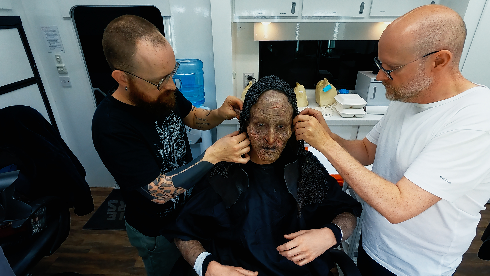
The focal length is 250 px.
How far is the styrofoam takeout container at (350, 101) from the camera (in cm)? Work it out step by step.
Endpoints: (336, 101), (366, 101)
Physical size ≈ 31.3 cm
Size in the image = 366 - 336 = 30 px
Depth = focal length · physical size / size in the image = 250 · 31.3 / 30 = 260.8 cm
